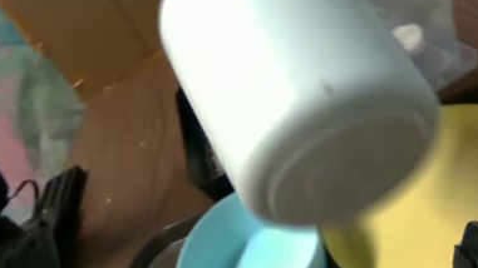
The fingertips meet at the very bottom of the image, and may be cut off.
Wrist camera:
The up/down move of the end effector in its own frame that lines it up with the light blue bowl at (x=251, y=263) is 19.7 cm down.
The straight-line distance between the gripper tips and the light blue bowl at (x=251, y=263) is 27.8 cm.
